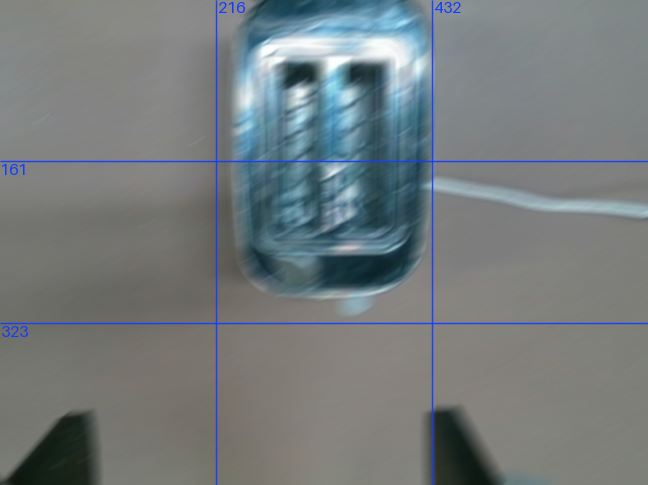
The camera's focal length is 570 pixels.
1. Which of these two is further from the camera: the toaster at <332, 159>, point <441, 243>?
point <441, 243>
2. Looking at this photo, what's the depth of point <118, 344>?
665 mm
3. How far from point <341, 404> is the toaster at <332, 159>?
357 mm
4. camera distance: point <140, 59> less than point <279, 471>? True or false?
true
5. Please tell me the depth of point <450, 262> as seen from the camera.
662 mm
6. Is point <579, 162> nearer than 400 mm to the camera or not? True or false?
false
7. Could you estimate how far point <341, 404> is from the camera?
696 mm
